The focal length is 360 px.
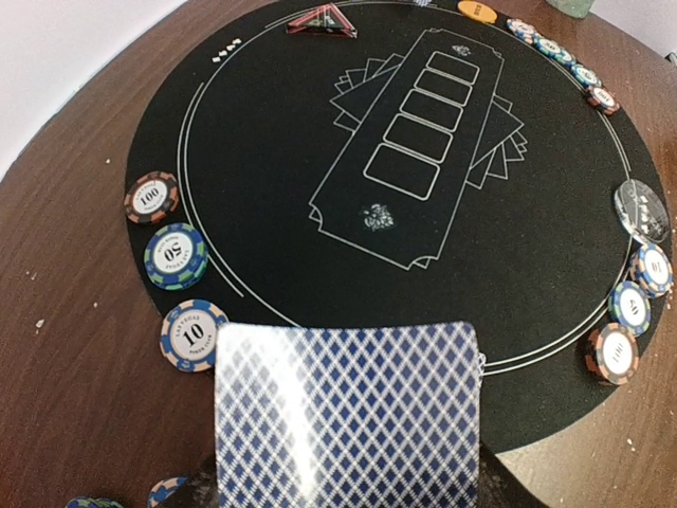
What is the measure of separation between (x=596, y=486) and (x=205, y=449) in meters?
0.237

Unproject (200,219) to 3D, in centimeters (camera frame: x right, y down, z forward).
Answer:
(-9.5, -2.9, 21.5)

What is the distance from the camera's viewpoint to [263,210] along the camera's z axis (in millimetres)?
219

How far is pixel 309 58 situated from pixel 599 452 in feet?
1.238

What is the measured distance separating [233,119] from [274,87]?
46 millimetres

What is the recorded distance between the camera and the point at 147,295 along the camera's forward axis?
19.7cm

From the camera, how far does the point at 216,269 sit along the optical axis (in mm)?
203

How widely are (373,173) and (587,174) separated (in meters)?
0.183

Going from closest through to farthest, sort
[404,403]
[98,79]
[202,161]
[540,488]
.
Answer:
[404,403]
[540,488]
[202,161]
[98,79]

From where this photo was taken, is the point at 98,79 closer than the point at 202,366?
No

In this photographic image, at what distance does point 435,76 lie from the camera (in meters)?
0.277

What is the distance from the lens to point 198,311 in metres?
0.182

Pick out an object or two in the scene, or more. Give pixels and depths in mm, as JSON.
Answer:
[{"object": "blue-backed card", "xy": [349, 413], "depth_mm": 68}, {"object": "silvery button", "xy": [642, 210], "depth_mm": 227}]

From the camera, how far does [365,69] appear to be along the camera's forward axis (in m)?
0.276

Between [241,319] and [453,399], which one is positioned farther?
[241,319]

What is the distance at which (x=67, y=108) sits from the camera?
0.267 m

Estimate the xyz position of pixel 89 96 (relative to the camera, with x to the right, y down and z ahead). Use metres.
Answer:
(-0.266, -0.173, 0.272)

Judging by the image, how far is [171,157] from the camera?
0.770 feet
